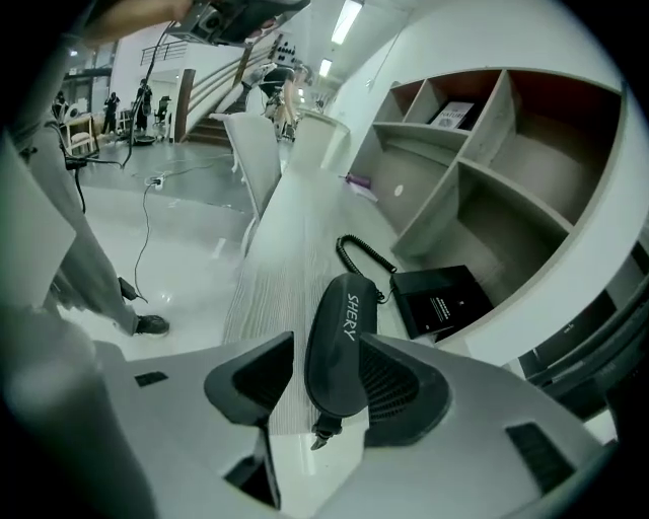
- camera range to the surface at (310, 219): 35.9 centimetres.
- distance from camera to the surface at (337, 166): 148.8 centimetres.
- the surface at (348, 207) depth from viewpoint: 51.5 centimetres.
